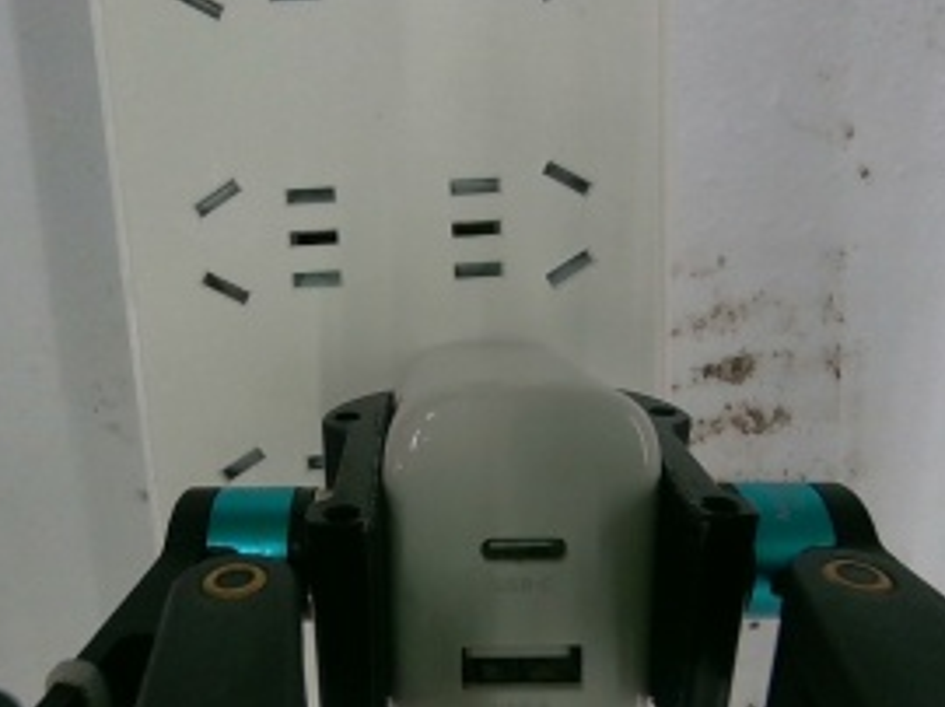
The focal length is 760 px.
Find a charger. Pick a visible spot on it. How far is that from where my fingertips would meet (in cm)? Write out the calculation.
Where the fingertips would meet: pixel (479, 456), depth ≈ 11.2 cm
Charger: pixel (519, 607), depth ≈ 8.4 cm
Ahead = object depth - fingertip depth = 8.4 - 11.2 = -2.8 cm
Right of the fingertips ≈ 0.2 cm
Down from the fingertips ≈ 1.5 cm
Straight-line distance = sqrt(ahead^2 + right^2 + down^2) = sqrt((-2.8)^2 + 0.2^2 + 1.5^2) = 3.2 cm
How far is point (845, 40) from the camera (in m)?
0.141
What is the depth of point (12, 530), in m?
0.154
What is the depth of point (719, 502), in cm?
7.9
